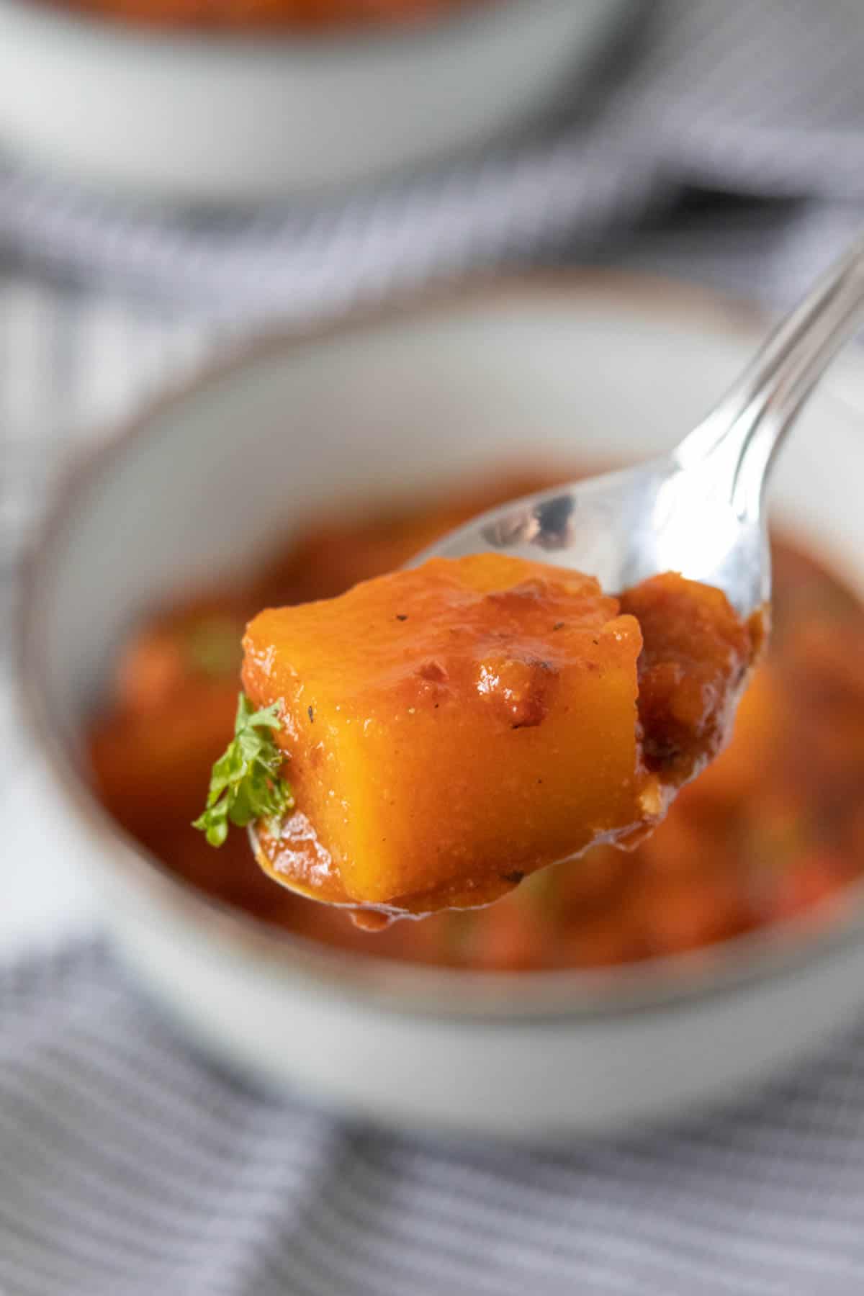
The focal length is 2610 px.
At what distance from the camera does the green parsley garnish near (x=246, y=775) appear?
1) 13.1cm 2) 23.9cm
2
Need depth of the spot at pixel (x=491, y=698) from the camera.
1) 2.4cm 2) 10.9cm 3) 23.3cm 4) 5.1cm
3
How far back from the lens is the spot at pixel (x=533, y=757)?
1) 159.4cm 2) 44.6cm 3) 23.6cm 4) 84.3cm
3
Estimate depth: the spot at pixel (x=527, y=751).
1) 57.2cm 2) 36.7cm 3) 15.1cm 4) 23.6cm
4
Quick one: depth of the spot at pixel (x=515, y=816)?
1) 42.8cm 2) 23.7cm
2
